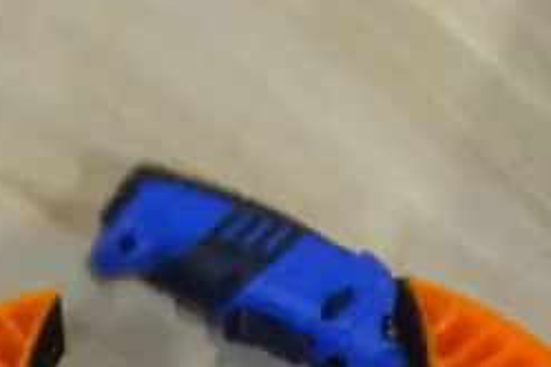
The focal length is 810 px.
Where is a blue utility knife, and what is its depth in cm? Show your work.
Position in the image: (251, 288)
Endpoints: (243, 341), (293, 220)
Size in pixels = √((293 - 243)² + (341 - 220)²) = 131 px
Real size ≈ 4.8 cm
Depth = focal length · real size / size in pixels = 810 · 4.8 / 131 = 29.7 cm
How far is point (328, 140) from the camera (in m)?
0.35
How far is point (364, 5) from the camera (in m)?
0.37
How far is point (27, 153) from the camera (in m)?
0.29
